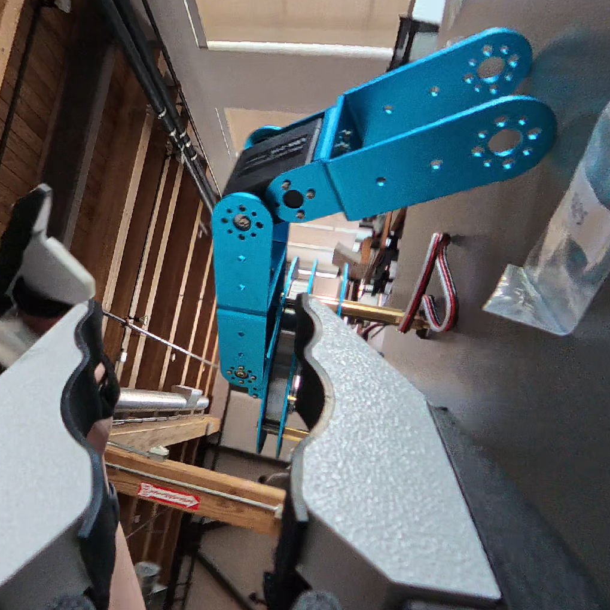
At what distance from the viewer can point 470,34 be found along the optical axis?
32.5 centimetres

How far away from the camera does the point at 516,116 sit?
159 mm

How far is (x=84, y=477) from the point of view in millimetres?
69

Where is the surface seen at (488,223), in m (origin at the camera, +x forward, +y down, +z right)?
(0.205, -0.028, 0.064)

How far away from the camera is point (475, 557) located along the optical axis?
0.070 metres

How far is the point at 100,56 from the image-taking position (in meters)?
3.713

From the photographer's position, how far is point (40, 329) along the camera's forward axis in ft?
0.947

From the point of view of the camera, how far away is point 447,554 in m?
0.069

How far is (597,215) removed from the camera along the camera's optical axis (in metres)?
0.124

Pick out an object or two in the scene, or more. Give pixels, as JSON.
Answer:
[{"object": "small clear bag", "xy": [603, 197]}]
